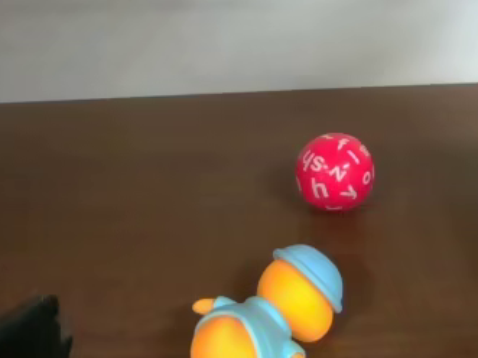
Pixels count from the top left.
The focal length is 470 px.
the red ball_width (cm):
6
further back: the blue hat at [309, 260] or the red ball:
red ball
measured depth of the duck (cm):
24
